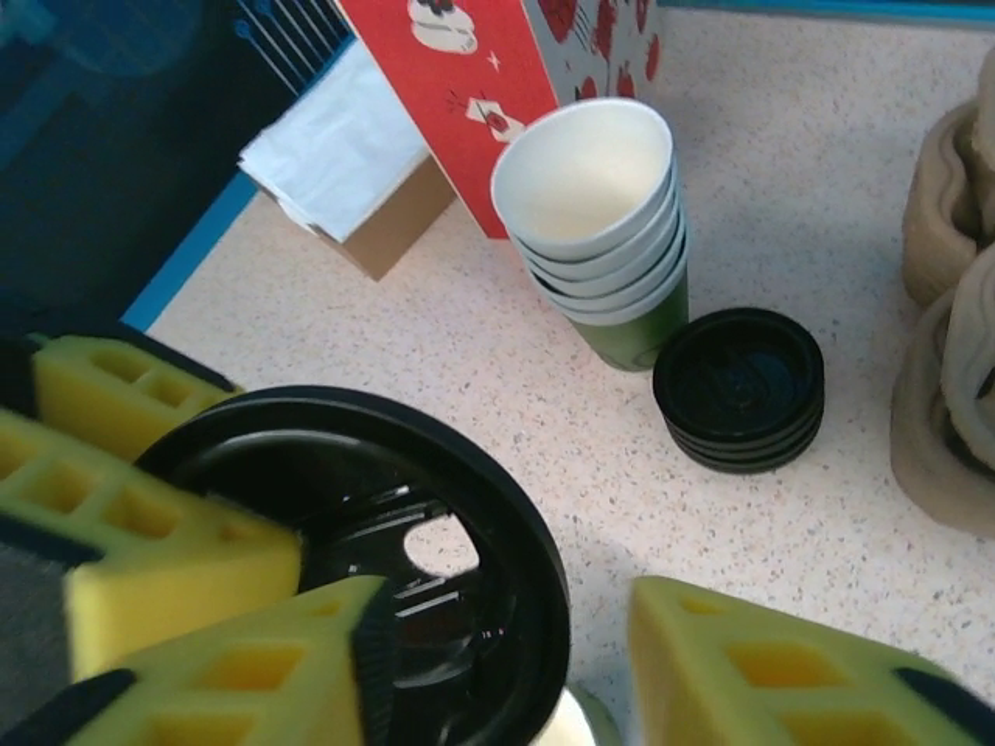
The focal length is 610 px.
Q1. To move the round black plastic lid seen at (347, 467) onto the spot of the top lid seen at (737, 376) by the shortest path, which way does it go in the image, right or left?
A1. Right.

Q2. From the camera's view, which side of the top lid seen at (737, 376) should you push, right or left, to slide it toward the round black plastic lid seen at (347, 467)?
A2. Right.

